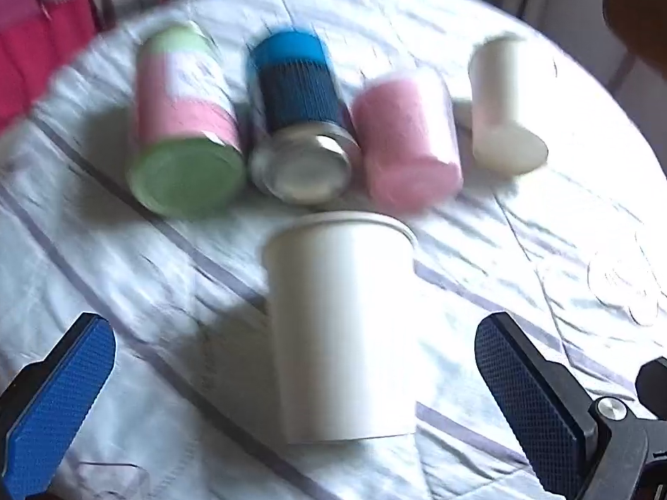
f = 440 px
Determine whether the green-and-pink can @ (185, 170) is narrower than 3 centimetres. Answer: No.
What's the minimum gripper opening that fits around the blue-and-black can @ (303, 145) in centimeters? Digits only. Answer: 5.6
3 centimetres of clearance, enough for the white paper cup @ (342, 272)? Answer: No.
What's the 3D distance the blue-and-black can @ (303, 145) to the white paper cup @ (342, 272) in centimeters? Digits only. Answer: 8.8
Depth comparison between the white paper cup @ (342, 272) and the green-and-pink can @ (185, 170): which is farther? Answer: green-and-pink can
